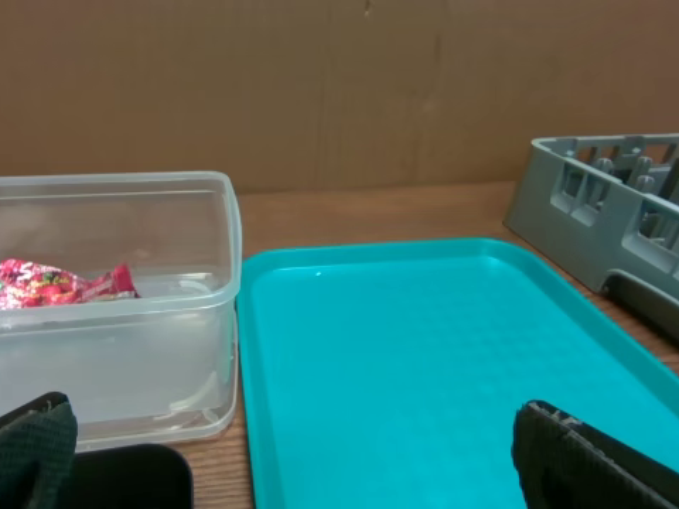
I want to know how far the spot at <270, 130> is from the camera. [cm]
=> approximately 58 centimetres
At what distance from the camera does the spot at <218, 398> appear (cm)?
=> approximately 28 centimetres
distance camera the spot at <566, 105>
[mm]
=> approximately 677 millimetres
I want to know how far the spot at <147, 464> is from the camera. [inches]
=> approximately 9 inches
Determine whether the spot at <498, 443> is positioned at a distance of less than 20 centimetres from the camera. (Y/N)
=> N
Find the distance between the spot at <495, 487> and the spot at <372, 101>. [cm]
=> approximately 47 centimetres
